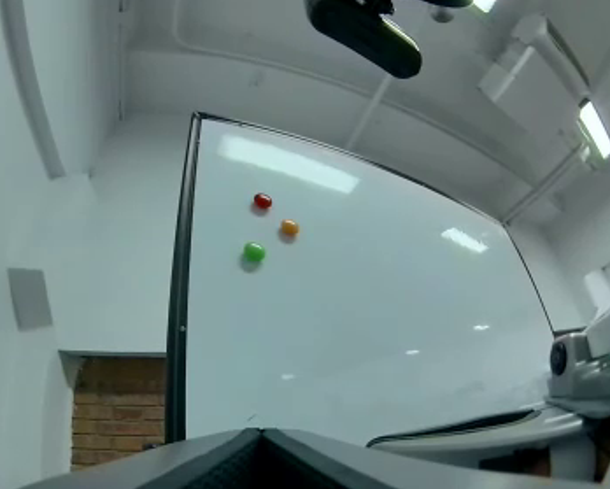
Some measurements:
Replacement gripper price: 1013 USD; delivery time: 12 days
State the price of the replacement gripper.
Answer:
1013 USD
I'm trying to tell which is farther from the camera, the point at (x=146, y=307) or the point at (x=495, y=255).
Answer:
the point at (x=146, y=307)
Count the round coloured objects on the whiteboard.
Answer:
Three
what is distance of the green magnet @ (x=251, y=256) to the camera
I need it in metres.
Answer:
~0.335 metres
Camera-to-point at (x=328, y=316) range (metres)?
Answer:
~0.337 metres
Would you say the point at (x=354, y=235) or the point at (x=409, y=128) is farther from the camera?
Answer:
the point at (x=409, y=128)
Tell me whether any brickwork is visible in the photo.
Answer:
Yes
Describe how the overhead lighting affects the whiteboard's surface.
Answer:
It causes bright glare patches
